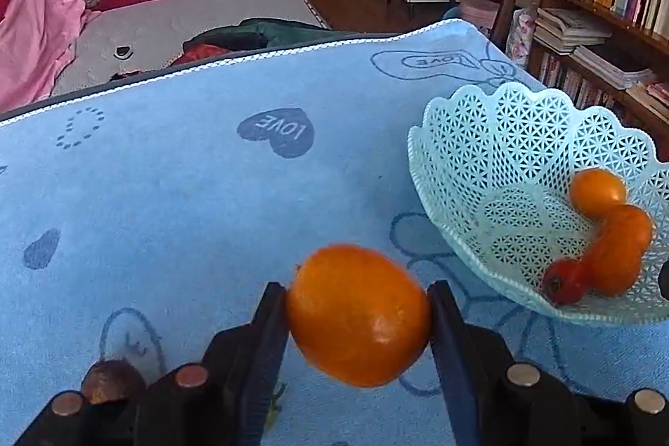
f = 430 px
Would you be wrong to say the blue patterned cloth at (117, 221) is in neither the centre nor the right of the picture?
No
If the blue patterned cloth at (117, 221) gets towed away from the middle of the image, which side goes last, left or right?
Right
